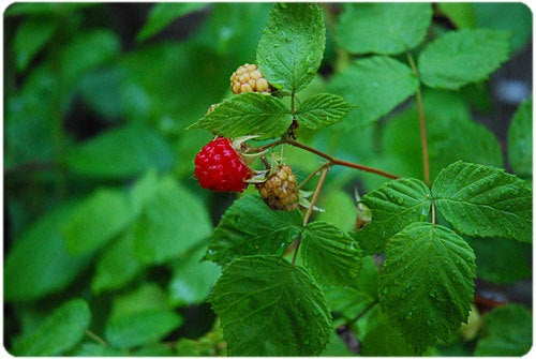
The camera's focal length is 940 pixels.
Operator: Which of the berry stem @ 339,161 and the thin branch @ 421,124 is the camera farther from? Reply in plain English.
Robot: Seen from the camera, of the berry stem @ 339,161 and the thin branch @ 421,124 the further one is the thin branch.
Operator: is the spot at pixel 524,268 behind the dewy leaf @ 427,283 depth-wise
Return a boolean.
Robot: True
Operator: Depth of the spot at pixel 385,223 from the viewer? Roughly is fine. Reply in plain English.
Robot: Relative to the camera, the spot at pixel 385,223 sits at a depth of 27 cm.
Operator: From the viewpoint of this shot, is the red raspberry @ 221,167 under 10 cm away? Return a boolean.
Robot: False
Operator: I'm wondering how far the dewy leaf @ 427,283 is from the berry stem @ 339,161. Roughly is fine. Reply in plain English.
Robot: The distance separating the berry stem @ 339,161 and the dewy leaf @ 427,283 is roughly 4 cm.
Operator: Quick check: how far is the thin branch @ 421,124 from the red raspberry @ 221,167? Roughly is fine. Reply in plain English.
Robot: The red raspberry @ 221,167 lies at a distance from the thin branch @ 421,124 of about 11 cm.
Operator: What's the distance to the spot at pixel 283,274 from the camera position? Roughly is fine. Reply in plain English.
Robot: The camera sees the spot at pixel 283,274 at a depth of 27 cm.
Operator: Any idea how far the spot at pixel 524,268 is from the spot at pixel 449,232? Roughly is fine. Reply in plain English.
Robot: The distance separating the spot at pixel 524,268 and the spot at pixel 449,232 is roughly 13 cm.
